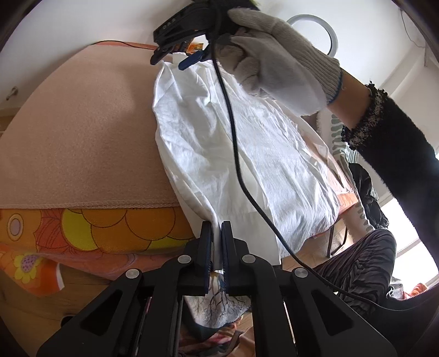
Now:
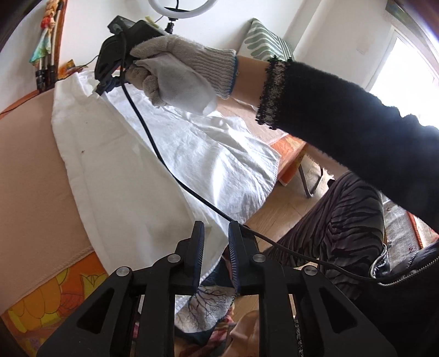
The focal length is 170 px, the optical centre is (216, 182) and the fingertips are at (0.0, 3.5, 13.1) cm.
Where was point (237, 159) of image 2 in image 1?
[323, 193]
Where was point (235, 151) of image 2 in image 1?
[322, 187]
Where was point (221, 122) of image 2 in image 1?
[315, 163]
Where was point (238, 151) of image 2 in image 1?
[323, 188]
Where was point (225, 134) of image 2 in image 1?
[318, 173]
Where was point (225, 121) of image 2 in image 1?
[318, 164]
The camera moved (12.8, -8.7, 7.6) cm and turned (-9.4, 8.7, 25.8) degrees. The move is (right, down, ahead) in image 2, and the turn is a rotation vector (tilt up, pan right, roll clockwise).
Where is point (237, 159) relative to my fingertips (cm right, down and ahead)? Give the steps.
Same point in image 1: (323, 193)
Lens distortion: too large to triangulate
Depth ≈ 27.0 cm
Right of the camera = (x - centre x) · depth / focal length = (237 - 216) · 27.0 / 170 = 3.3 cm
Down from the camera = (y - centre y) · depth / focal length = (159 - 182) · 27.0 / 170 = -3.7 cm
From the fingertips = (right, down, depth) - fingertips = (3.3, -3.7, 27.0) - (0.0, 3.5, 13.1) = (3.3, -7.2, 13.9) cm
Between the fingers? no
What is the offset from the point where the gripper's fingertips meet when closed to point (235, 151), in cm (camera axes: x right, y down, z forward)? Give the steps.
Same point in image 1: (322, 187)
Lens distortion: too large to triangulate
Depth ≈ 27.7 cm
Right of the camera = (x - centre x) · depth / focal length = (235 - 216) · 27.7 / 170 = 3.1 cm
Down from the camera = (y - centre y) · depth / focal length = (151 - 182) · 27.7 / 170 = -5.1 cm
From the fingertips = (right, down, depth) - fingertips = (3.1, -5.1, 27.7) - (0.0, 3.5, 13.1) = (3.1, -8.6, 14.6) cm
Between the fingers? no
